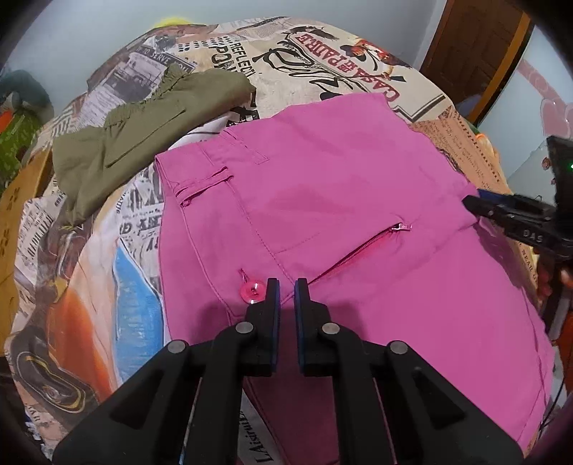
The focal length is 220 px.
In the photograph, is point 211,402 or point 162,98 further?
point 162,98

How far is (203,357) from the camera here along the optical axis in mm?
63

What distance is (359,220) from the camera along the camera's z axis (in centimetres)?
14.3

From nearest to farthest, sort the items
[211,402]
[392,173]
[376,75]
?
[211,402] < [392,173] < [376,75]

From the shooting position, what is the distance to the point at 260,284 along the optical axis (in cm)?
10.9

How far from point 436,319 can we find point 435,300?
0.013m

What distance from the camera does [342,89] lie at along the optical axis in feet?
0.836

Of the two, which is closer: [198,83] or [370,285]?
[370,285]

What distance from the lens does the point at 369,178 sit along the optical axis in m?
0.178

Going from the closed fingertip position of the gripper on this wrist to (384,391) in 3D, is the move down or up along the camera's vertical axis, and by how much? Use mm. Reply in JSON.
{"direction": "down", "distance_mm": 20}

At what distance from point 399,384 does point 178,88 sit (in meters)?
0.366

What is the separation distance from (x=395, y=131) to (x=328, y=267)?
21.4 cm

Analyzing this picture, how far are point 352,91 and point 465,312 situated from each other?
0.298 metres

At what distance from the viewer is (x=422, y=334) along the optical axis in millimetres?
105

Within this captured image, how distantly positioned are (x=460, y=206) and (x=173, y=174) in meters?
0.264

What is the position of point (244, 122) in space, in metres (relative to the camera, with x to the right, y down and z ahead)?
(-0.046, -0.115, 0.213)

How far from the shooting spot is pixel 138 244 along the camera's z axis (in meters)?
0.138

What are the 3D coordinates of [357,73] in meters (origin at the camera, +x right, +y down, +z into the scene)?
(0.126, -0.284, 0.310)

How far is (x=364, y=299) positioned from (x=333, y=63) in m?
0.412

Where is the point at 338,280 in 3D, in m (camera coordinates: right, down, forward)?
(0.030, 0.029, 0.123)

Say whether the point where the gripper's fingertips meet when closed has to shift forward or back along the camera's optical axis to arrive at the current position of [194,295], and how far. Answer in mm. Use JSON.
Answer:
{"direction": "back", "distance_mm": 25}

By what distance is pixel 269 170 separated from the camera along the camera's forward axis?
17.4 centimetres

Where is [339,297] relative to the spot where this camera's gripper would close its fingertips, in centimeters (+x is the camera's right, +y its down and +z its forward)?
(2.9, 0.3, -1.3)

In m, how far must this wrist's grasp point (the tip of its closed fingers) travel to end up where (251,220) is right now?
0.048

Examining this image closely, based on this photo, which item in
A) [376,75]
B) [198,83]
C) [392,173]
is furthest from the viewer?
[376,75]

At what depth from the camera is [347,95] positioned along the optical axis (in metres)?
0.248

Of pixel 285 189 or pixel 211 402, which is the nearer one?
pixel 211 402
